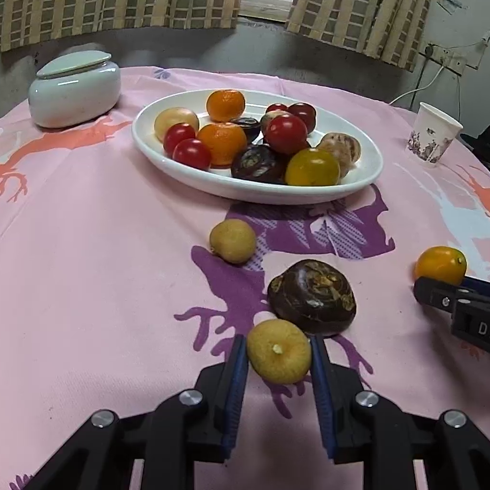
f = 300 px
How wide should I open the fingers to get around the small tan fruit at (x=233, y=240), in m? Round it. 0.03 metres.
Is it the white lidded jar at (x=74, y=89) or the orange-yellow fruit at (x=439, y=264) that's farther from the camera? The white lidded jar.
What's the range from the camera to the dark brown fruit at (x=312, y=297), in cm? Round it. 15 centimetres.
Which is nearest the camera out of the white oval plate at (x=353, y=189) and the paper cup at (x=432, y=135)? The white oval plate.
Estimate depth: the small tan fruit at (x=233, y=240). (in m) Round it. 0.17 metres.
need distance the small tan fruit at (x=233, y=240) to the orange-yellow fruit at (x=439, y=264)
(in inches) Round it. 6 inches.
